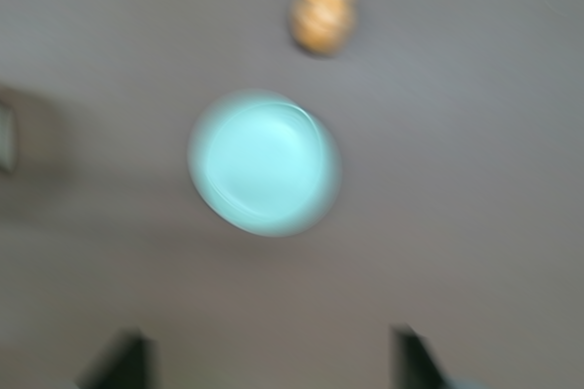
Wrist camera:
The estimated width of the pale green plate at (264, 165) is 7.8 inches.
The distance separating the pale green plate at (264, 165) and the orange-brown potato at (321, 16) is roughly 8.7 inches.
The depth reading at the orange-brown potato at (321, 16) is 21.5 inches.
